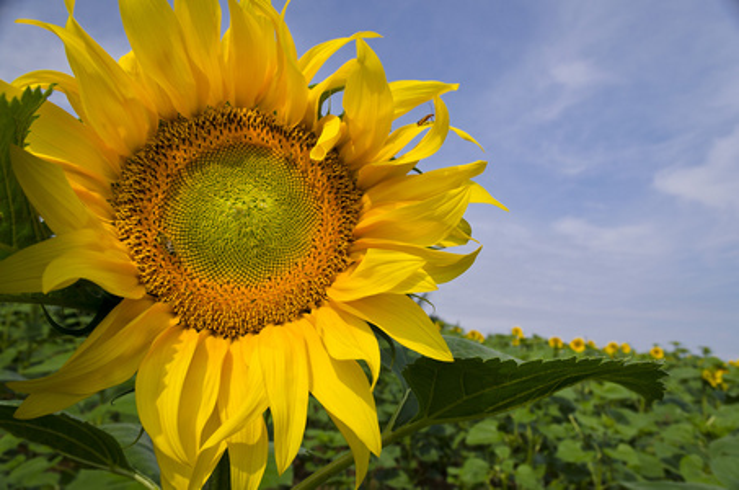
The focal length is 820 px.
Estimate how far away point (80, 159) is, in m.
0.37
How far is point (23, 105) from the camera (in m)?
0.33
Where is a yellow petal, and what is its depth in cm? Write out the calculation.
Position in the image: (98, 358)
Edges: (18, 417), (167, 307)
Size in the image = sqrt((167 - 18)^2 + (417 - 307)^2) = 185 px
Real size ≈ 8.0 cm
Distance from the camera = focal length * real size / size in the image = 820 * 8.0 / 185 = 35.5 cm
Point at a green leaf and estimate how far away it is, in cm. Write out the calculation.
Position in the image: (514, 384)
Edges: (413, 391), (664, 374)
Size in the image = sqrt((664 - 413)^2 + (391 - 374)^2) = 252 px
Real size ≈ 11.9 cm
Distance from the camera = focal length * real size / size in the image = 820 * 11.9 / 252 = 38.7 cm
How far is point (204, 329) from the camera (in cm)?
37.9
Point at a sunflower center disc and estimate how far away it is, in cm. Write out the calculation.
Position in the image: (237, 221)
Edges: (116, 185), (345, 253)
Size in the image = sqrt((345 - 116)^2 + (253 - 185)^2) = 239 px
Real size ≈ 11.5 cm
Distance from the camera = focal length * real size / size in the image = 820 * 11.5 / 239 = 39.5 cm
